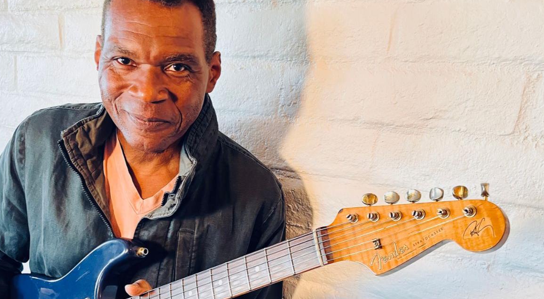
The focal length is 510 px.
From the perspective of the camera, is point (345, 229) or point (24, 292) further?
point (24, 292)

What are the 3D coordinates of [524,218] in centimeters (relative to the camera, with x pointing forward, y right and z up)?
(86, 42, -12)

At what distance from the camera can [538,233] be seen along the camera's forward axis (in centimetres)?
85

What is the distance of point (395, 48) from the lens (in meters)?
0.93

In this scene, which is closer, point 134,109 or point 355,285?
point 134,109

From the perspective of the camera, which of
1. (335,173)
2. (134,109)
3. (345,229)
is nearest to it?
(345,229)

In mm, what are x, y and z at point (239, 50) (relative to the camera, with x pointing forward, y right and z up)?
(1115, -71, 215)

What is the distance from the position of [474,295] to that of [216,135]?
56cm

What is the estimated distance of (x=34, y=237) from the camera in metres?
1.07

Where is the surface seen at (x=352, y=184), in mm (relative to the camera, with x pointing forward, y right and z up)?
(1008, 158, -68)

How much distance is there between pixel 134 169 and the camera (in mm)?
1014

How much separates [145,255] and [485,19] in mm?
707

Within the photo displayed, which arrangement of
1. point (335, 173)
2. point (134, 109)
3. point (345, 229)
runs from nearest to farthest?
1. point (345, 229)
2. point (134, 109)
3. point (335, 173)

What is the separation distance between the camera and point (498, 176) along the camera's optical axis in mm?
873

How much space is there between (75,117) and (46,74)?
0.41 meters

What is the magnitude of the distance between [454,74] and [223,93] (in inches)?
19.8

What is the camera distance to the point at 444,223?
666mm

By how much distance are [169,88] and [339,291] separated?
1.78 ft

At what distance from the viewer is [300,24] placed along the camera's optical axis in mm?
1025

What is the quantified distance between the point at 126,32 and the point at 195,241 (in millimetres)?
404

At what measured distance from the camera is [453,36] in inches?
34.7

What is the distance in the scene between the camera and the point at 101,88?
0.91m

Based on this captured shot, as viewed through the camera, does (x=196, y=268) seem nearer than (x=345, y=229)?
No
